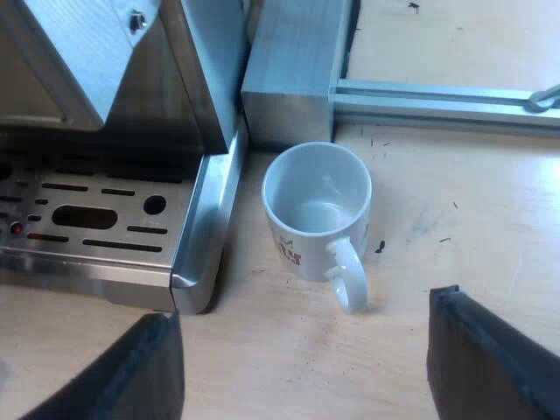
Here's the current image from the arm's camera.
- Jaw opening for the white mug?
- Approximately 3.0 inches
- real length of the white mug?
- Approximately 4.6 inches
